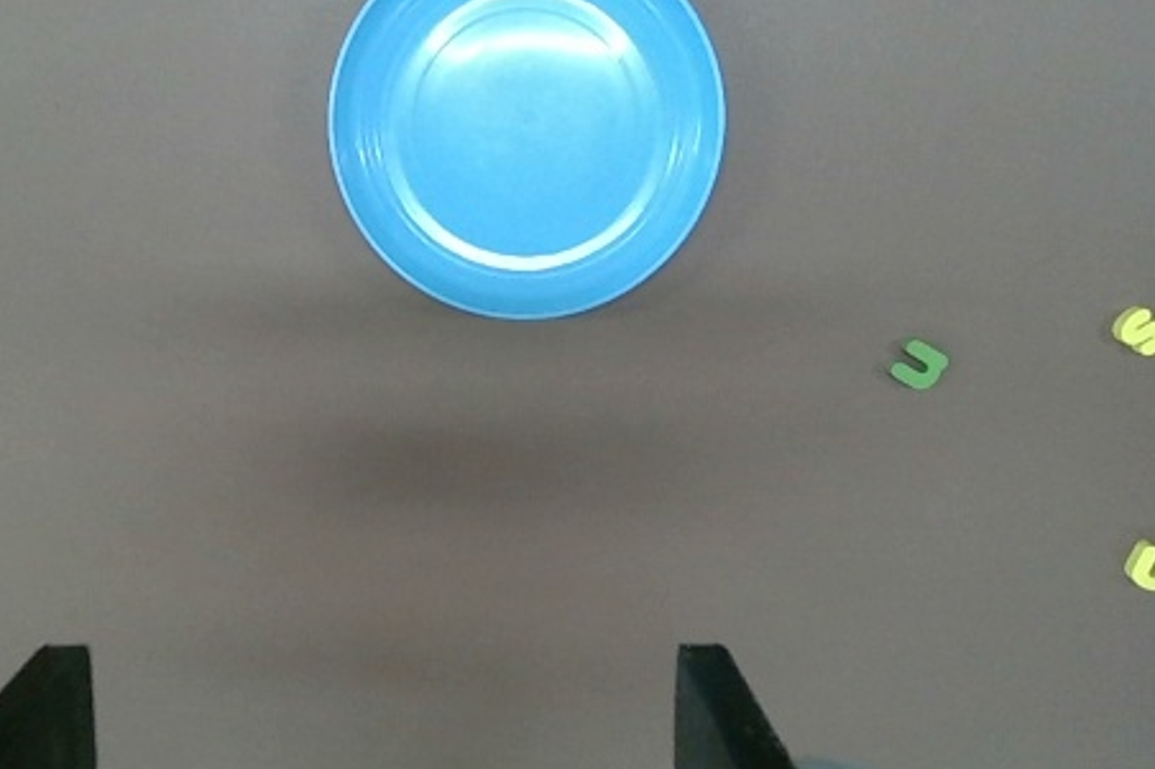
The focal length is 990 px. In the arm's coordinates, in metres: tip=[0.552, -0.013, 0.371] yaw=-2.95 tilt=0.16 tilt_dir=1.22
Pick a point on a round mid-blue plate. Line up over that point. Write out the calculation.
Round mid-blue plate: pixel (530, 103)
Spot straight below the gripper: (487, 254)
Offset right in the image ≈ 0.023 m
Offset up in the image ≈ 0.078 m
Image right, in the arm's axes = (cos(yaw), sin(yaw)) = (cos(-2.95), sin(-2.95)) = (-0.982, -0.190)
Image up, in the arm's axes = (-sin(yaw), cos(yaw)) = (0.190, -0.982)
Move = offset right × image right + offset up × image up = 0.023 × (-0.982, -0.190) + 0.078 × (0.190, -0.982) = (-0.008, -0.081) m
Target = tip + move = (0.552, -0.013) + (-0.008, -0.081) = (0.544, -0.094) m
Distance to move = √((-0.008)² + (-0.081)²) = 0.081 m
Lined up already (within 0.02 m)? 0.081 ≥ 0.02, so no
